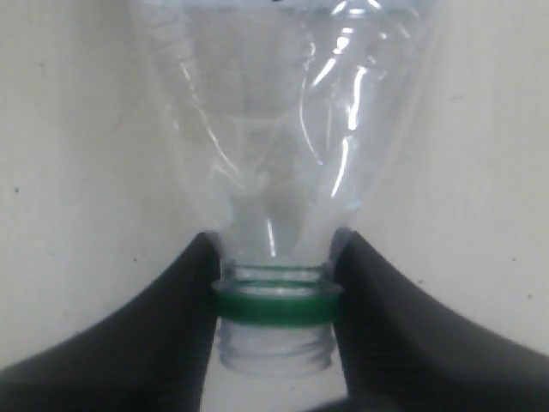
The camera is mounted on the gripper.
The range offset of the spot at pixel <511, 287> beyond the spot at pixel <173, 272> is 3.4 cm.
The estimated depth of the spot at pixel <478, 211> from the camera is 13.2 cm.
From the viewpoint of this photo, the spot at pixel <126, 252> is 13.8 cm away.
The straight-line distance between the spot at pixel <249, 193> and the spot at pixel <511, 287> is 8.7 cm.
